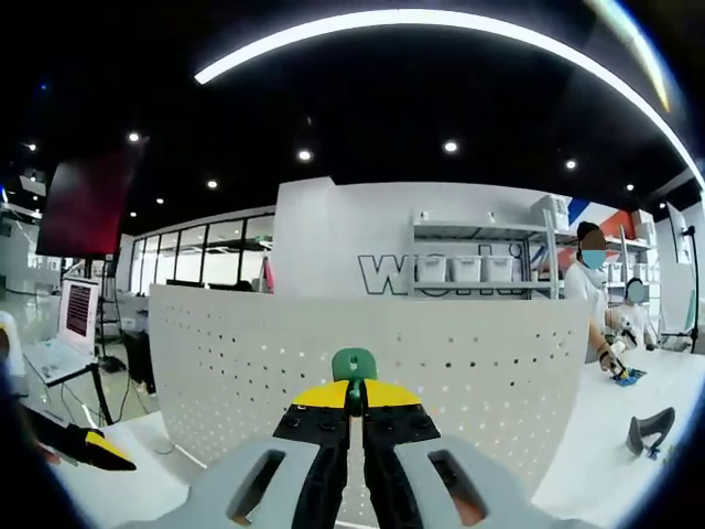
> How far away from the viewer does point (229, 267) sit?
Roughly 147.5 in from the viewpoint.
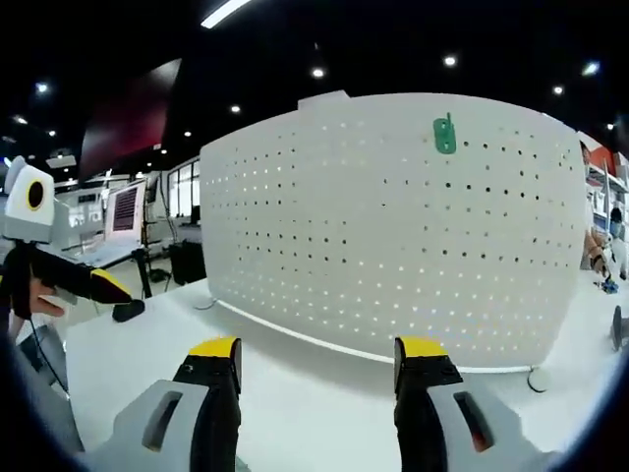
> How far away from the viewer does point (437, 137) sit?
Roughly 7.4 in from the viewpoint.
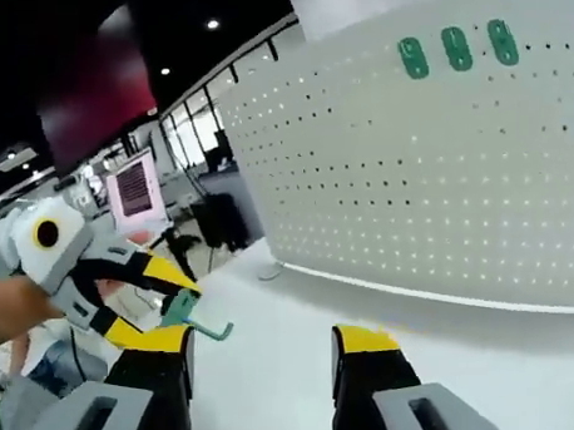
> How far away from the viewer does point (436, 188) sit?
Roughly 10.7 in from the viewpoint.
